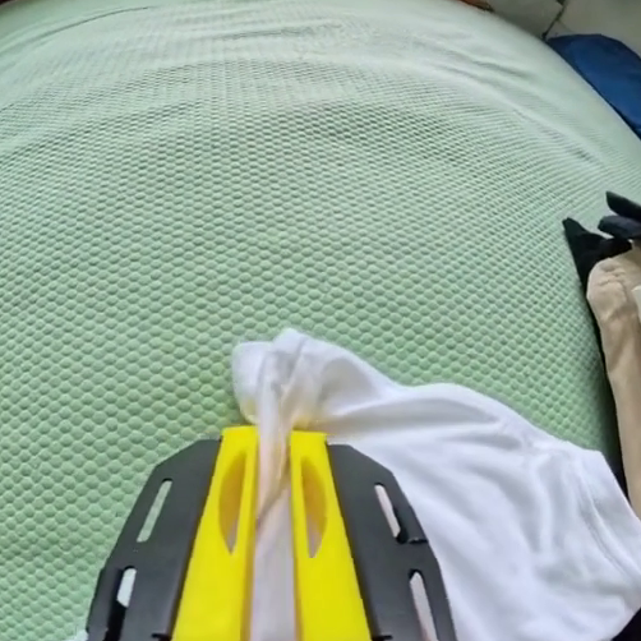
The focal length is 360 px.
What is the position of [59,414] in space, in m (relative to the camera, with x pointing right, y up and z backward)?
(-0.139, -0.040, -0.155)

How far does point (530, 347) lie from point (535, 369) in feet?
0.053

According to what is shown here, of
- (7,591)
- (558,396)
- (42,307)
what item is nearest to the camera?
(7,591)

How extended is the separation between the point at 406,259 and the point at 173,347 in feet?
0.525

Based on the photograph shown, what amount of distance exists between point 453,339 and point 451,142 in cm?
22.3

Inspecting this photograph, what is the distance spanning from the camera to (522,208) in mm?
311

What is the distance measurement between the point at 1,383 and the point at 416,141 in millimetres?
373

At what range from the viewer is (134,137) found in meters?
0.263

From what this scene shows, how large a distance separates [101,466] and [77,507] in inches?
1.01

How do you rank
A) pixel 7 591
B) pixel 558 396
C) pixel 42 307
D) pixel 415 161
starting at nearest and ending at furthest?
pixel 7 591 < pixel 42 307 < pixel 558 396 < pixel 415 161

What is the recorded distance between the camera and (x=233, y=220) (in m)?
0.233

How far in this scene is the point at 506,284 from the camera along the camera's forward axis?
10.21 inches

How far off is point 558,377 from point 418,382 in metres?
0.118

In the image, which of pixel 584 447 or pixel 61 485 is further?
pixel 584 447

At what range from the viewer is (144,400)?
168 mm

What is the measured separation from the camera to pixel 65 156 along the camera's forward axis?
0.804 ft

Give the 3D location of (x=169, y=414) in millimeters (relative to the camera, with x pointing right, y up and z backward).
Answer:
(-77, -45, -168)

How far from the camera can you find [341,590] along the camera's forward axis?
5.7cm

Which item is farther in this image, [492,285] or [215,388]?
[492,285]

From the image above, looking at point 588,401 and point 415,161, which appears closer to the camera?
point 588,401

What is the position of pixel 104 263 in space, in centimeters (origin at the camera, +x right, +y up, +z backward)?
(-13.0, 4.3, -20.2)

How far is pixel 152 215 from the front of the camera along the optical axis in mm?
226

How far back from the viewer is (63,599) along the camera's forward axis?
0.111 m
